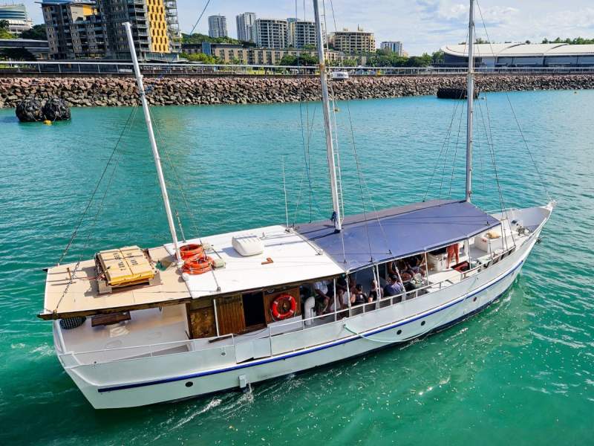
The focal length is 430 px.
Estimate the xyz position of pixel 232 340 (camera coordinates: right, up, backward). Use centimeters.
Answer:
(-187, -342, -1243)

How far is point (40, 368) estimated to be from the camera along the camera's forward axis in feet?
46.5

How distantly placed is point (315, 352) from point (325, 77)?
29.1 feet

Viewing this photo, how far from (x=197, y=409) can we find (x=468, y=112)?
16.2 m

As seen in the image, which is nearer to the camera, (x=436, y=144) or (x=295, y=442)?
(x=295, y=442)

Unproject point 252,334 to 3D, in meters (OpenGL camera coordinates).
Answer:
(-1.36, -3.36, -12.94)

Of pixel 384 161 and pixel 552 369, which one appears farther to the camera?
pixel 384 161

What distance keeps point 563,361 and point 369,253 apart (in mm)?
7725

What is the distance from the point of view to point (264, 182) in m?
35.6

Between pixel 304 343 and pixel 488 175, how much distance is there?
2955 cm

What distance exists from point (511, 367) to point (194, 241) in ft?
39.0

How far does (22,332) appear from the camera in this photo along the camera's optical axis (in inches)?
626

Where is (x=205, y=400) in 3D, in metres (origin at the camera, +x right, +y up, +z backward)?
(-2.75, -5.32, -12.84)

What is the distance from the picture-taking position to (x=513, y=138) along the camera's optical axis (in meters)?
52.4

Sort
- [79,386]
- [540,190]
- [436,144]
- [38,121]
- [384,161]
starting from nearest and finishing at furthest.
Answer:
[79,386] < [540,190] < [384,161] < [436,144] < [38,121]

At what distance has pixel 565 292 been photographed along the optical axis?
742 inches

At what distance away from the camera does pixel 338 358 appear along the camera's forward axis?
14133 mm

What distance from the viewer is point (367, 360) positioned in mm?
14758

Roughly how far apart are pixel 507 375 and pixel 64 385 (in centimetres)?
1431

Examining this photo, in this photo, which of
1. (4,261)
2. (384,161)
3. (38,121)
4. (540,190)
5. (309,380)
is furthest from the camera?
(38,121)

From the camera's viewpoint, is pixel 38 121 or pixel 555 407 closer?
pixel 555 407

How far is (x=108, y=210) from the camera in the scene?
2884cm

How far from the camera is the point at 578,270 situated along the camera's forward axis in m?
20.5
